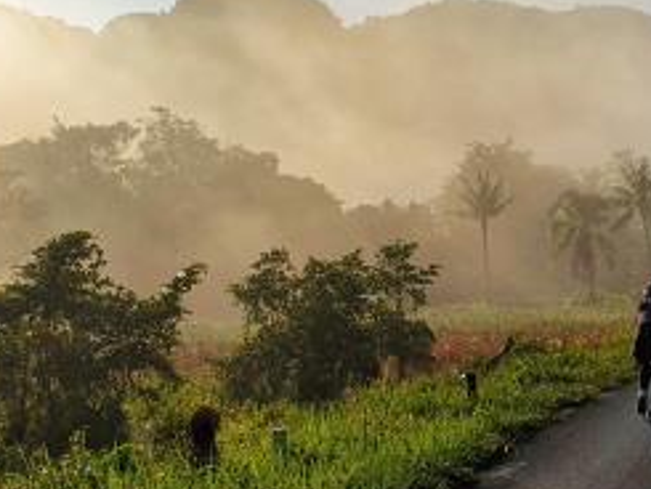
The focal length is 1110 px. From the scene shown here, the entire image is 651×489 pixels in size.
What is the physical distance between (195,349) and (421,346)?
19.0 metres

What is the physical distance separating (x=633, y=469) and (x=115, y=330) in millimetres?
9746

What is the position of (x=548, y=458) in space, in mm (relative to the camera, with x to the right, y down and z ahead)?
(2740, 2646, 13451)

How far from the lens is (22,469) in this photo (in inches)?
662

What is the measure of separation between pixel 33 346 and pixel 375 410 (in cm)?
559

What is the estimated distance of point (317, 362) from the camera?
874 inches

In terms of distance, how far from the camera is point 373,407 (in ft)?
56.3

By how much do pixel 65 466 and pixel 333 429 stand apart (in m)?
3.57

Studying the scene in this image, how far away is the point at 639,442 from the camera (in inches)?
556

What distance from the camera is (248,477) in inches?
426

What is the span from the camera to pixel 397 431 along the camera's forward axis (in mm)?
14205

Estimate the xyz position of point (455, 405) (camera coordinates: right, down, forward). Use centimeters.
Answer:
(203, 252, 1726)

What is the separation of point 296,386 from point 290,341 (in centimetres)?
90

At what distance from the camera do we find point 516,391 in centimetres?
1928

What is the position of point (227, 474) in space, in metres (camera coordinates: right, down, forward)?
(-0.93, 2.23, 11.02)

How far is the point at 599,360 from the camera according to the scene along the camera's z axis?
2581cm

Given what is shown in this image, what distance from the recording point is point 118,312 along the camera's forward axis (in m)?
19.0
